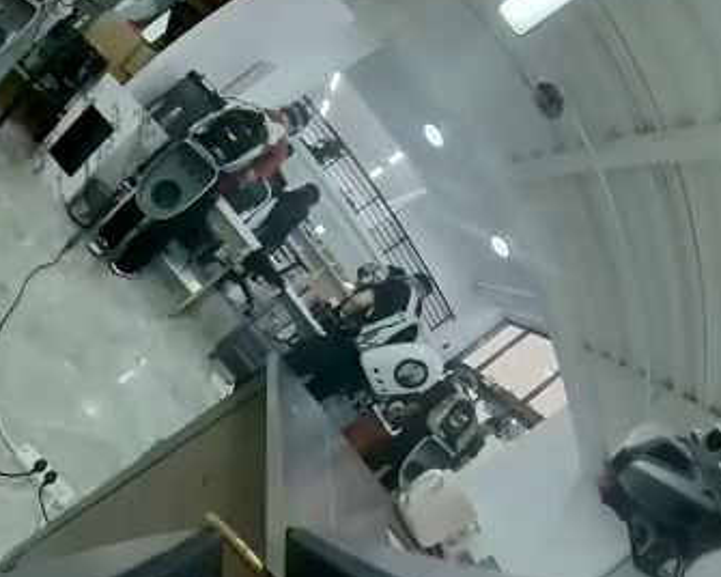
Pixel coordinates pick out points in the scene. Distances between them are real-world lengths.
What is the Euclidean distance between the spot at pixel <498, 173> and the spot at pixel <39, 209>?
3.29 m

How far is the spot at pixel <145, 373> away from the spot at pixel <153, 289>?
0.96 m

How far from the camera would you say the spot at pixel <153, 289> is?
2.04 m

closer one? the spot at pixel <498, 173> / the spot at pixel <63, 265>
the spot at pixel <63, 265>

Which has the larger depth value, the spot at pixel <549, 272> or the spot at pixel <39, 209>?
the spot at pixel <549, 272>

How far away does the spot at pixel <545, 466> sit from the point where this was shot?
4.42 m

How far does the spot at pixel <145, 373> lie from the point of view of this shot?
1.29 m

